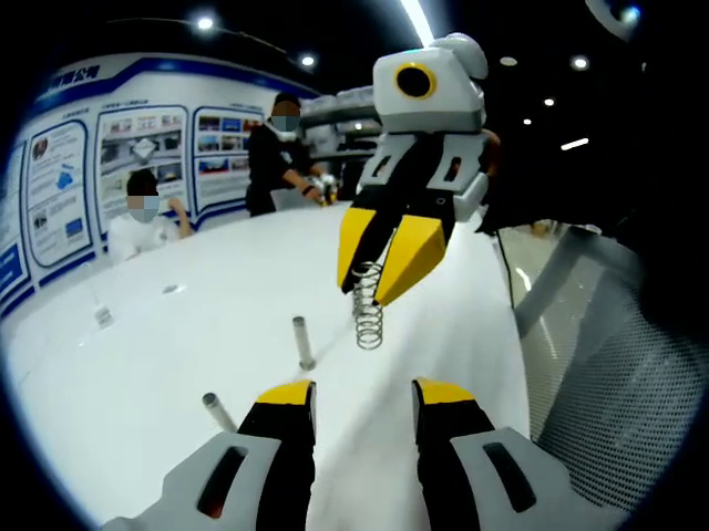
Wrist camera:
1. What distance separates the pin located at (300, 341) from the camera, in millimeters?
Depth: 204mm.
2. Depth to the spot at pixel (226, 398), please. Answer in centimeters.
The depth is 17.0cm.
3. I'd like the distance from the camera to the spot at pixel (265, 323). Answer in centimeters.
Looks like 28.9cm.
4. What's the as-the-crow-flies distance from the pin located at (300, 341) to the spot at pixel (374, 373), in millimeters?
About 78mm, straight-line.
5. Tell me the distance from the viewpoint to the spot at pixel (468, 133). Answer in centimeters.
It's roughly 12.8cm from the lens.
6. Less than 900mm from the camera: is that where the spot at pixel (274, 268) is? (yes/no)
yes
